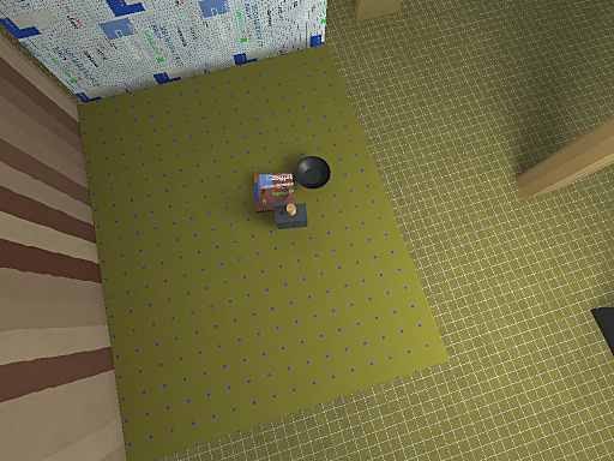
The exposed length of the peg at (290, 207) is 2.6 cm.
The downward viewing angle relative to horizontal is 75°.
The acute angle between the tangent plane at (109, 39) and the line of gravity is 0°.
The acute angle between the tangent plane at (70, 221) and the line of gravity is 0°.
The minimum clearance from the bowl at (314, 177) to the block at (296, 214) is 5.7 cm.
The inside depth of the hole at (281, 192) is 1.0 cm.
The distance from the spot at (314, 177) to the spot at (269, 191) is 13.9 cm.
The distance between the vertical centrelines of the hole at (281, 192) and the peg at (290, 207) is 7.8 cm.
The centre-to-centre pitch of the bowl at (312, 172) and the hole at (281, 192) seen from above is 10.5 cm.
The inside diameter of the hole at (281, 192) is 4.4 cm.
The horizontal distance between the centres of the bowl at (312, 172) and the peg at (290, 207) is 14.1 cm.
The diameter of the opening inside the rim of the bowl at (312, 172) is 9.9 cm.
